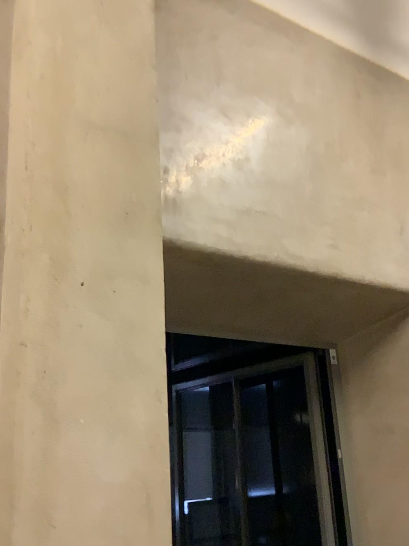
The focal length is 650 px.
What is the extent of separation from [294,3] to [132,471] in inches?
112

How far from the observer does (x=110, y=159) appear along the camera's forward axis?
2.40 meters

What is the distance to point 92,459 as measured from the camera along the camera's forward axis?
2023mm

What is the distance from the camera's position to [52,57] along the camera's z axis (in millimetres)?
2379

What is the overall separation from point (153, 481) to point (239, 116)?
185 centimetres

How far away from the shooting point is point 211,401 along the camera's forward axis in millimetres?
4659

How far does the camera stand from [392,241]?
366 centimetres

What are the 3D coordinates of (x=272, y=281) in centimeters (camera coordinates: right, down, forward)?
(33, 4, 314)

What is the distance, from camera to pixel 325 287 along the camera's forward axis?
3321mm

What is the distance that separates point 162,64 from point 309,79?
1018 mm

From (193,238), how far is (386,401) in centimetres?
169

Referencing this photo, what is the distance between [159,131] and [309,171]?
93 centimetres

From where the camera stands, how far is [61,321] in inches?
82.9

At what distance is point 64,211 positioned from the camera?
7.33 feet

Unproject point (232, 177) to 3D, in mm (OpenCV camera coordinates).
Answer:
(134, -447, 3044)

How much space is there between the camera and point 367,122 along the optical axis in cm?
386

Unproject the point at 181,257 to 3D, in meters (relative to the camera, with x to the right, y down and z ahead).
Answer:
(-0.10, -0.07, 2.79)
